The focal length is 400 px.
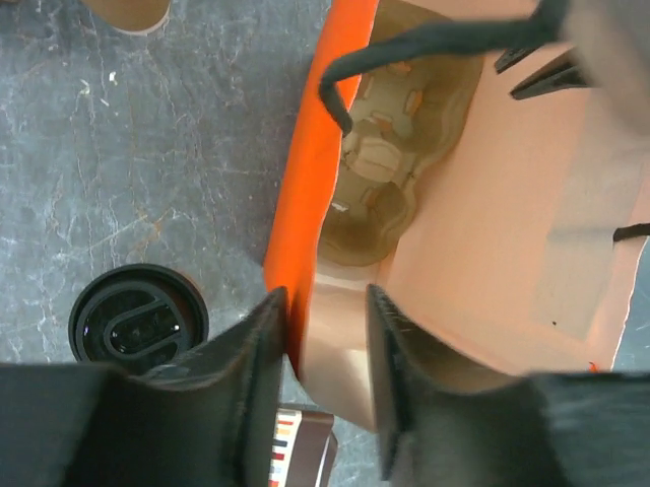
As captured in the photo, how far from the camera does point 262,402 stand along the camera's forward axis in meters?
0.096

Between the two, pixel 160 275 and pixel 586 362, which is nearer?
pixel 586 362

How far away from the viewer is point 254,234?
1.215 feet

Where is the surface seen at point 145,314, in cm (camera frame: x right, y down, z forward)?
(-12.1, 4.5, 25.9)

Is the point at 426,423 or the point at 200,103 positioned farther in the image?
the point at 200,103

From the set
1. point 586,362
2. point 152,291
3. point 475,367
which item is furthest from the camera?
point 152,291

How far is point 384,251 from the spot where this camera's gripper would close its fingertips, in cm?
19.7

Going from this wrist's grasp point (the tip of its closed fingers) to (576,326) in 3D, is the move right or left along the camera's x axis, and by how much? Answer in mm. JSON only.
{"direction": "right", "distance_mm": 99}

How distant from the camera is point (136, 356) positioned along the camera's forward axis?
259 mm

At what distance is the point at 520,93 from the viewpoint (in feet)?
0.562

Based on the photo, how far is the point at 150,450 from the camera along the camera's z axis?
1.79 inches

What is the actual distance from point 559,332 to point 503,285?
46mm

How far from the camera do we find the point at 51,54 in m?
0.331

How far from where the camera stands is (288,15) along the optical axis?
366mm

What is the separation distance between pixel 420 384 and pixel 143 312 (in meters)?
0.237

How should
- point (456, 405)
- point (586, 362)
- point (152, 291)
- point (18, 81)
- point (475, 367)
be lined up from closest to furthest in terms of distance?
1. point (456, 405)
2. point (475, 367)
3. point (586, 362)
4. point (152, 291)
5. point (18, 81)

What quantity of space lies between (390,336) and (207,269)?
0.295 m

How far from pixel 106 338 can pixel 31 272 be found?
0.142 m

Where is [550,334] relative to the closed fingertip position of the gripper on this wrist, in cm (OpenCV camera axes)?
(9.4, 1.9, 1.7)

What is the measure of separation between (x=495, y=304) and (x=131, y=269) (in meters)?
0.227

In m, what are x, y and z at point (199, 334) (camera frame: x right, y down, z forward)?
(-0.090, 0.061, 0.272)

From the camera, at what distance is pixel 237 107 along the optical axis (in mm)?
362

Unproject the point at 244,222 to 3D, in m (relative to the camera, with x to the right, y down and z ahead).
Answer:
(-0.080, -0.021, 0.368)

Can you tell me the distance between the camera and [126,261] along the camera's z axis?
1.150ft

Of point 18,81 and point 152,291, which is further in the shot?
point 18,81

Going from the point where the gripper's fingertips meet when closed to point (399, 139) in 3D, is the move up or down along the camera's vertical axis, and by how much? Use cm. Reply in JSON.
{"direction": "up", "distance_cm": 10.4}

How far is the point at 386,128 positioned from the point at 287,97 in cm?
10.6
